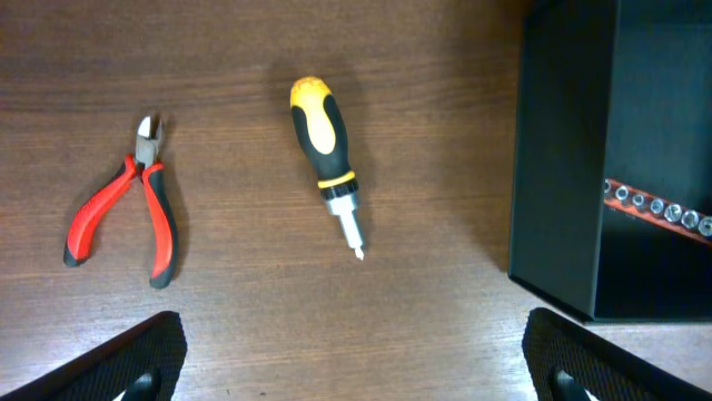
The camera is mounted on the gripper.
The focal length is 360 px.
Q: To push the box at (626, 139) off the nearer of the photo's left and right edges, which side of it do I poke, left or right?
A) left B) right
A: A
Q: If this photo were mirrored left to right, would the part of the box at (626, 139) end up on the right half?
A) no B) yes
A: A
